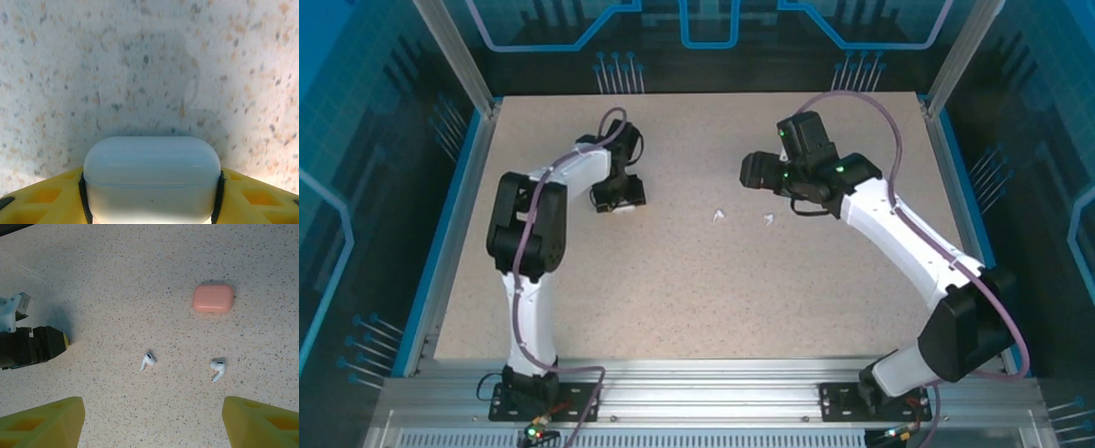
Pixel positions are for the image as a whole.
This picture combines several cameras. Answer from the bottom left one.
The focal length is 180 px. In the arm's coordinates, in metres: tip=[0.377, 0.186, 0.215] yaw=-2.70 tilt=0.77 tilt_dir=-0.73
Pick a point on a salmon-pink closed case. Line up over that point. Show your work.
Salmon-pink closed case: at (213, 297)
Spot straight below the gripper: (199, 389)
Offset right in the image ≈ 0.031 m
Offset up in the image ≈ 0.134 m
Image right, in the arm's axes = (cos(yaw), sin(yaw)) = (cos(-2.70), sin(-2.70)) = (-0.904, -0.427)
Image up, in the arm's axes = (-sin(yaw), cos(yaw)) = (0.427, -0.904)
Move = offset right · image right + offset up · image up = 0.031 · (-0.904, -0.427) + 0.134 · (0.427, -0.904) = (0.029, -0.134) m
New position = tip + move = (0.377, 0.186) + (0.029, -0.134) = (0.406, 0.052) m
Length of the move = √(0.029² + (-0.134)²) = 0.137 m
Already lined up (within 0.02 m)? 0.137 ≥ 0.02, so no
